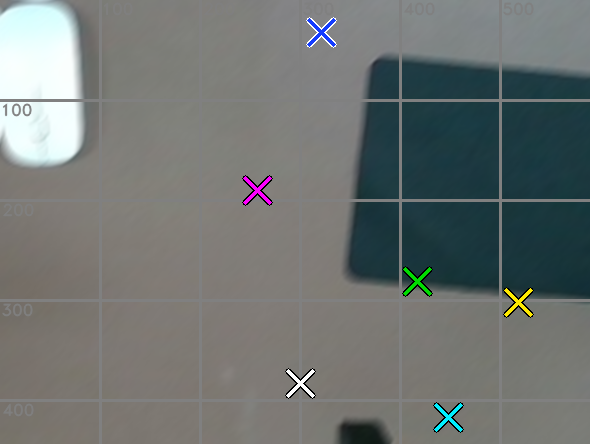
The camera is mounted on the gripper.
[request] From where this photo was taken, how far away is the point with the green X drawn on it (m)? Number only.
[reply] 0.629
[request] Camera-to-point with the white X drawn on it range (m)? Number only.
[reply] 0.634
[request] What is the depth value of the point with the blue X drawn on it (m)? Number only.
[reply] 0.577
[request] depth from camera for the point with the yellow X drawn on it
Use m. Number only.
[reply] 0.646
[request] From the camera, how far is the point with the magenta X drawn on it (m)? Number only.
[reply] 0.595
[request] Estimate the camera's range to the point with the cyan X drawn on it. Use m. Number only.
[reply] 0.658
